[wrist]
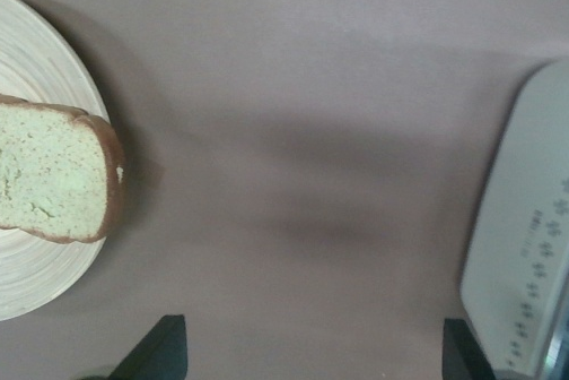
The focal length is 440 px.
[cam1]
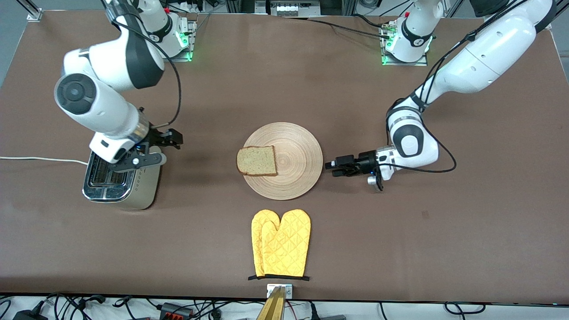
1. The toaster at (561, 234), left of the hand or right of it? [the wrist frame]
right
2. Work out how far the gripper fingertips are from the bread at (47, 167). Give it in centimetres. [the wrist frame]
30.1
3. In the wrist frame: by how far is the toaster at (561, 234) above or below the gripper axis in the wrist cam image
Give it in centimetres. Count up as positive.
1.6
